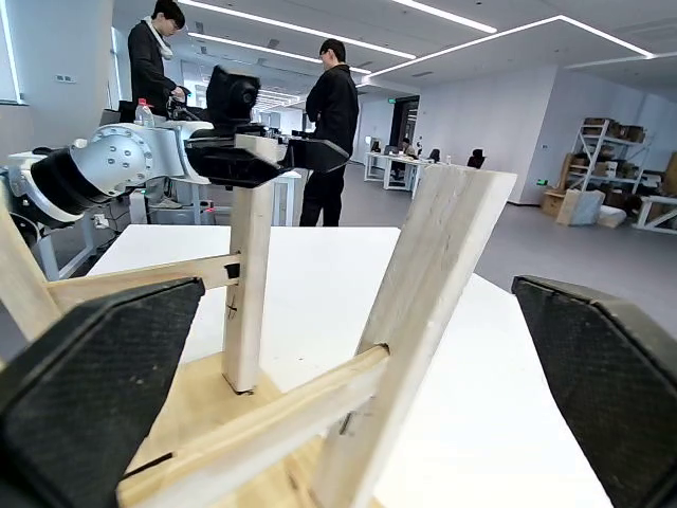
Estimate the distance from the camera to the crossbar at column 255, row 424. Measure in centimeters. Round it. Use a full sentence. The depth of the crossbar at column 255, row 424 is 12 centimetres.
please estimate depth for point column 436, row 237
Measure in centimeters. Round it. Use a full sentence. From the lens, point column 436, row 237 is about 16 centimetres away.
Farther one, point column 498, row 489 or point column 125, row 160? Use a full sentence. When point column 498, row 489 and point column 125, row 160 are compared by camera distance, the farther is point column 125, row 160.
